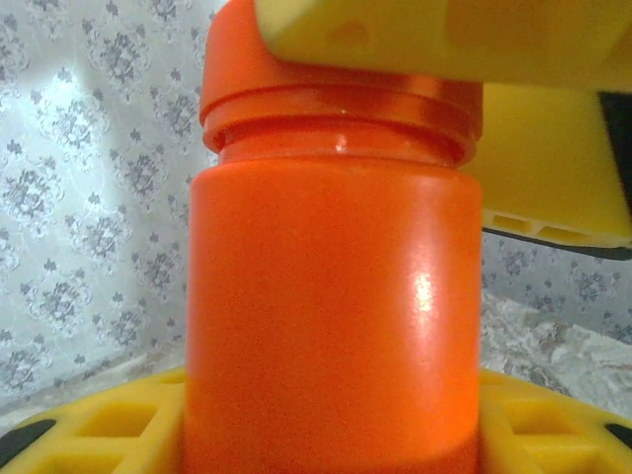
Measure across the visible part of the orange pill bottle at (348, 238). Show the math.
Actual size: about 4.7 cm
Edges: (191, 236), (480, 240)
Size in pixels = sqrt((480 - 191)^2 + (240 - 236)^2) = 289 px
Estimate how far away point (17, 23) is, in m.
0.360
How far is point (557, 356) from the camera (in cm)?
48.9
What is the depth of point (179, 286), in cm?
54.2
